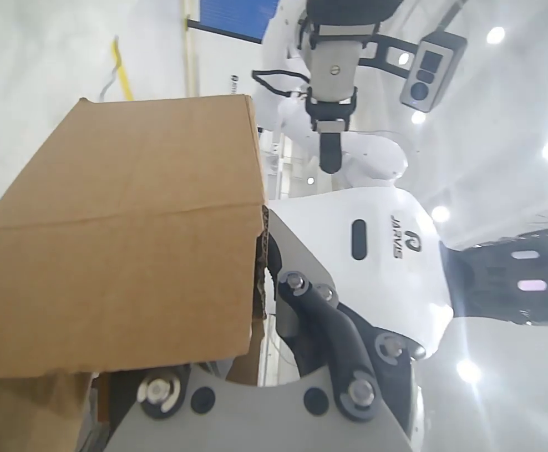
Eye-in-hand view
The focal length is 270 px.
Relative to the camera, the point at x=489, y=360 sits at a depth of 364cm.
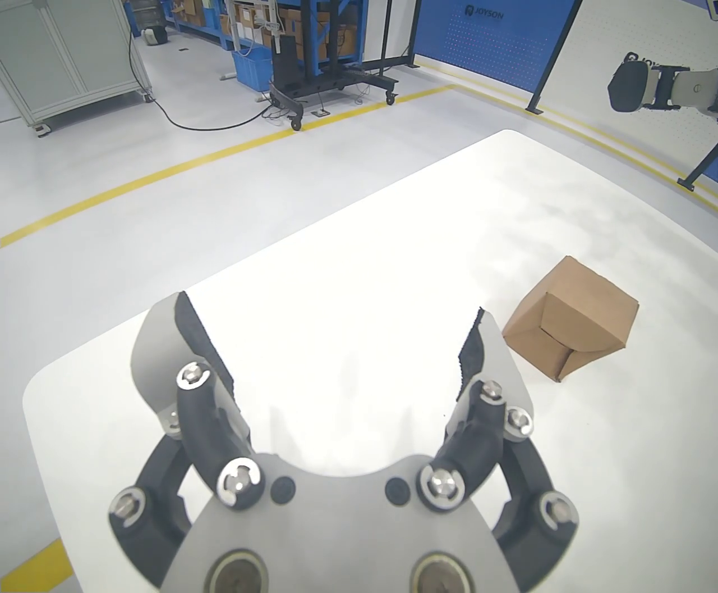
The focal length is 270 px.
Relative to the camera, the carton near x=572, y=316 sits at a depth of 24cm.
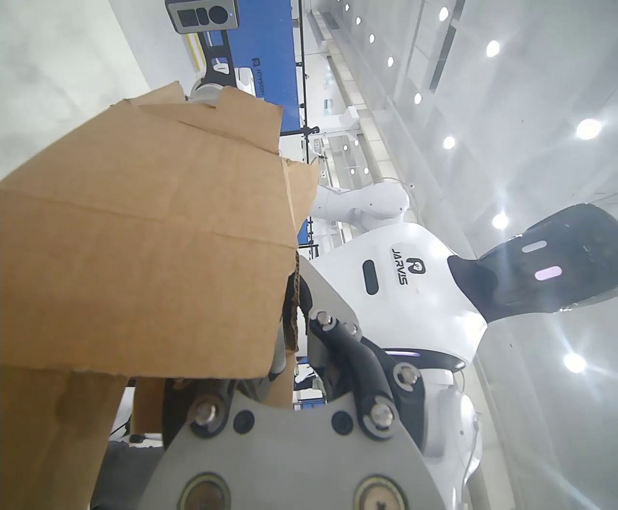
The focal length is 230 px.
Relative to the camera, the point at x=262, y=315 sits at a depth of 6cm.
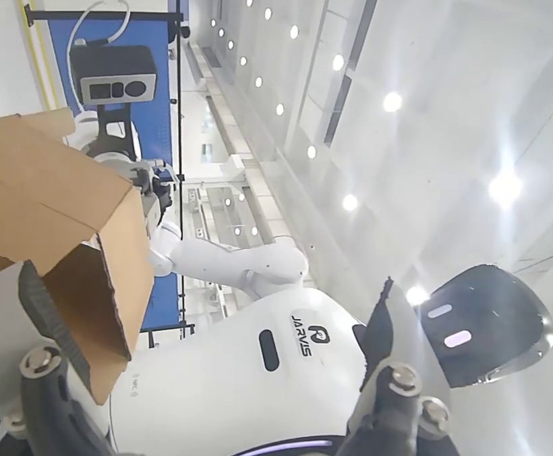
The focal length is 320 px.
Relative to the camera, the point at x=227, y=202 sits at a depth of 704cm.
